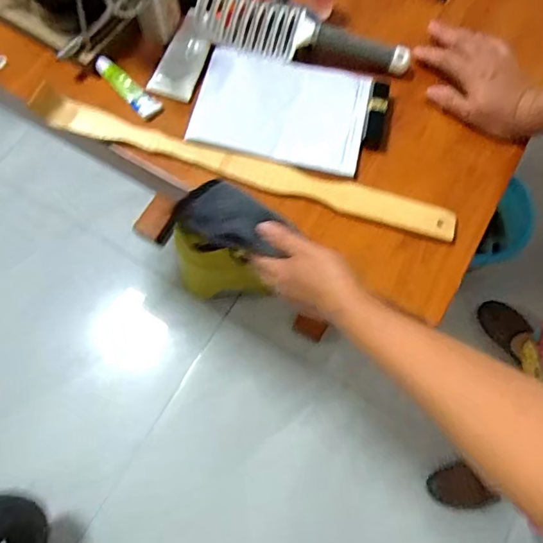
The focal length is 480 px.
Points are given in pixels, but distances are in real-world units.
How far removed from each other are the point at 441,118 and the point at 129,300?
90.8 cm

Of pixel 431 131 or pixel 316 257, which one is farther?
pixel 431 131

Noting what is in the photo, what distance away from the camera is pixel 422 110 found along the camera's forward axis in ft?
1.752

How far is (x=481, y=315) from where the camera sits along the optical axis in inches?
45.06

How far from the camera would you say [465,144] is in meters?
0.526

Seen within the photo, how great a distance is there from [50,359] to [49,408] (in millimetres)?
131

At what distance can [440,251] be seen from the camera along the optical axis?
0.480 m

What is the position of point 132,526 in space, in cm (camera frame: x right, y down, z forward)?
(-30.4, 55.9, 104.1)

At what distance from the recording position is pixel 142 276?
3.986ft

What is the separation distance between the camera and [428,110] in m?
0.534

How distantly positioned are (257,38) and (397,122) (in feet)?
0.629

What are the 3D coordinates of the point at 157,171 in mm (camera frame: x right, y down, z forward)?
(-124, -108, 517)

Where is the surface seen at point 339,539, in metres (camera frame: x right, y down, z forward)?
(0.153, 0.606, 1.076)

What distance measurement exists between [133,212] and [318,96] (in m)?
0.835

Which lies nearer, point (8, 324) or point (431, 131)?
point (431, 131)

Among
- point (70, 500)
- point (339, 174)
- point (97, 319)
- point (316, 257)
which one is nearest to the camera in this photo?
point (316, 257)

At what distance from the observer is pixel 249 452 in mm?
1092

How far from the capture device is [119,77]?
538 mm

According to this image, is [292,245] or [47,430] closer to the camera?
[292,245]

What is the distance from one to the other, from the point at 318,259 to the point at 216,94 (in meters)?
0.235

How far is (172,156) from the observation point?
0.515m

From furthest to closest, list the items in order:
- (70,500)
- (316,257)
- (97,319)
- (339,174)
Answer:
(97,319), (70,500), (339,174), (316,257)

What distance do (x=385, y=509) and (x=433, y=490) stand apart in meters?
0.116
